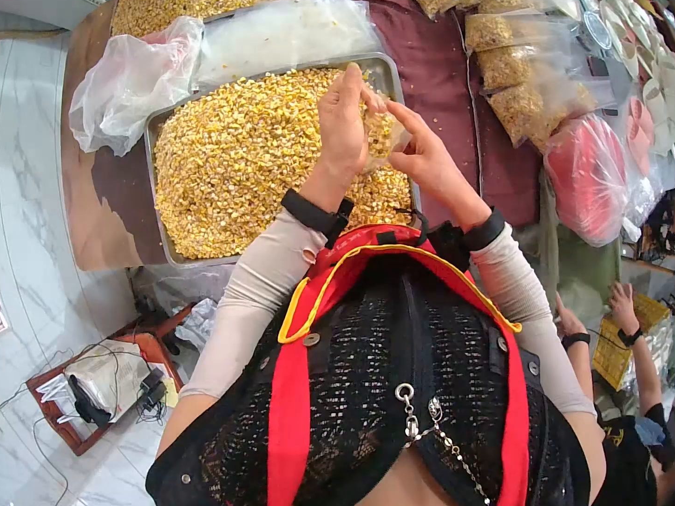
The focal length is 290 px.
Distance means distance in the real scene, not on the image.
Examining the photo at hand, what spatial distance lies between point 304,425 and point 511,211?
664 mm

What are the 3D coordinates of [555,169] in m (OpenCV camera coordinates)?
(0.529, -0.192, 0.512)

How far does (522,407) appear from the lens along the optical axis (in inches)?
5.15

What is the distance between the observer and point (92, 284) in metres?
1.08

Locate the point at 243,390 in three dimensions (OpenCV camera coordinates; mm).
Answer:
(-69, 104, 187)

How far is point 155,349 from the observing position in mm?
1037

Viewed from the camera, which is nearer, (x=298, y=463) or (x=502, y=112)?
(x=298, y=463)

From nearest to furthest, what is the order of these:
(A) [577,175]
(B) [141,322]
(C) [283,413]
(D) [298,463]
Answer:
(D) [298,463] < (C) [283,413] < (A) [577,175] < (B) [141,322]

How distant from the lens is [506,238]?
0.29 meters

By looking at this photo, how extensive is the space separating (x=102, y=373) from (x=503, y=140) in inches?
60.94

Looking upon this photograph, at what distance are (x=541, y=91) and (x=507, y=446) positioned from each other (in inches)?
26.13

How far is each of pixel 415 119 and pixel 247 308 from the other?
0.29 meters

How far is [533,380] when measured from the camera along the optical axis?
16.3 centimetres

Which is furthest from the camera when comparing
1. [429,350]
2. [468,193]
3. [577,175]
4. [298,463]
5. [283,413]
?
[577,175]

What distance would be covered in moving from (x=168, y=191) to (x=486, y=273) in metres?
0.59

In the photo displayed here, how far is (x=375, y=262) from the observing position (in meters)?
0.32

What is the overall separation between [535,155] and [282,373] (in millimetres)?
727

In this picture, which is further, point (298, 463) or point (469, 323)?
point (469, 323)

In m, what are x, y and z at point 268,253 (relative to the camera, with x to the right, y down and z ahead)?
(-0.075, 0.000, 0.305)

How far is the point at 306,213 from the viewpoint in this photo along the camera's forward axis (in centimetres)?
29.7

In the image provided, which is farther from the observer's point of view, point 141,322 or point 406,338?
point 141,322

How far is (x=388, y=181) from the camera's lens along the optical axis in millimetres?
550

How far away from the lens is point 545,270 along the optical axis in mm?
587
